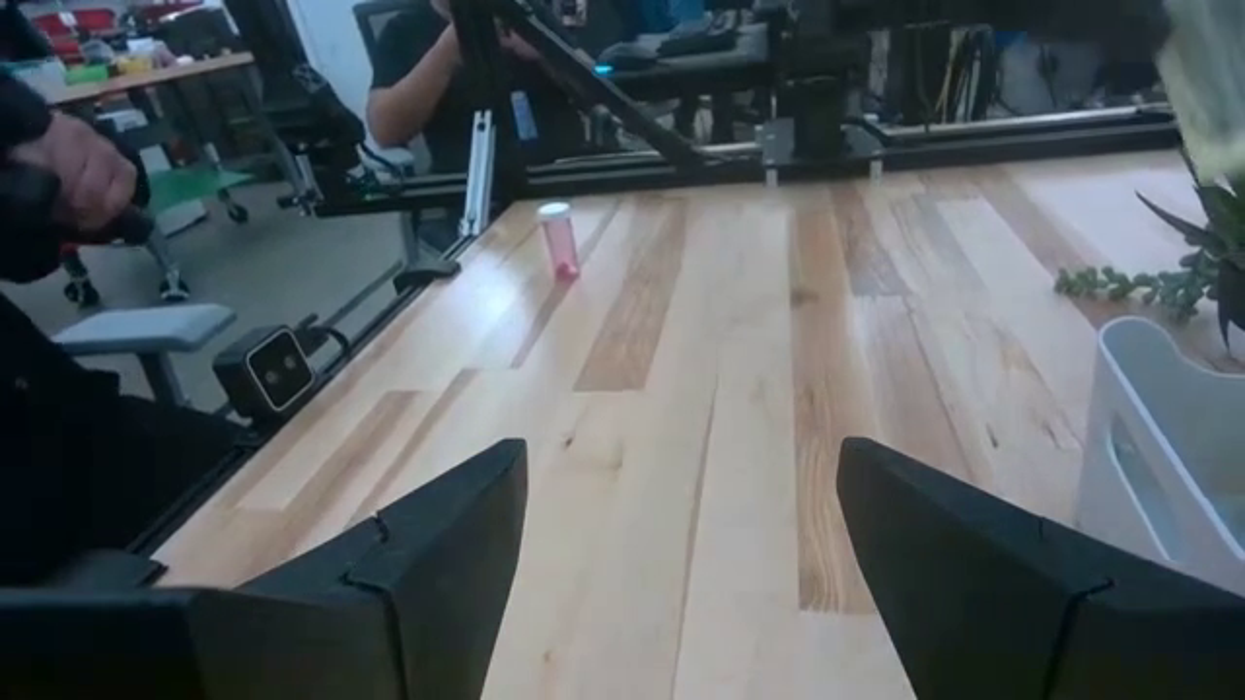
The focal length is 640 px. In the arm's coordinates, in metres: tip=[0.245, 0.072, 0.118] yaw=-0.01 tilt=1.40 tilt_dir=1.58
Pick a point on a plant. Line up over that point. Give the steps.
Plant: at (1177, 288)
Spot straight below the gripper: below the image
Gap right in the image ≈ 0.305 m
Gap up in the image ≈ 0.256 m
Image right, in the arm's axes = (cos(yaw), sin(yaw)) = (cos(-0.01), sin(-0.01)) = (1.000, -0.010)
Image up, in the arm's axes = (-sin(yaw), cos(yaw)) = (0.010, 1.000)
Move = gap right · image right + gap up · image up = 0.305 · (1.000, -0.010) + 0.256 · (0.010, 1.000) = (0.308, 0.253) m
New position = tip + move = (0.245, 0.072) + (0.308, 0.253) = (0.553, 0.325) m
Length of the move = √(0.308² + 0.253²) = 0.399 m
Lined up to begin with (within 0.02 m)? 0.399 ≥ 0.02, so no
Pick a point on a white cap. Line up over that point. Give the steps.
White cap: at (555, 210)
Spot straight below the gripper: below the image
Gap right in the image ≈ -0.081 m
Gap up in the image ≈ 0.432 m
Image right, in the arm's axes = (cos(yaw), sin(yaw)) = (cos(-0.01), sin(-0.01)) = (1.000, -0.010)
Image up, in the arm's axes = (-sin(yaw), cos(yaw)) = (0.010, 1.000)
Move = gap right · image right + gap up · image up = -0.081 · (1.000, -0.010) + 0.432 · (0.010, 1.000) = (-0.077, 0.433) m
New position = tip + move = (0.245, 0.072) + (-0.077, 0.433) = (0.168, 0.505) m
Length of the move = √((-0.077)² + 0.433²) = 0.440 m
Lined up to begin with (within 0.02 m)? 0.440 ≥ 0.02, so no
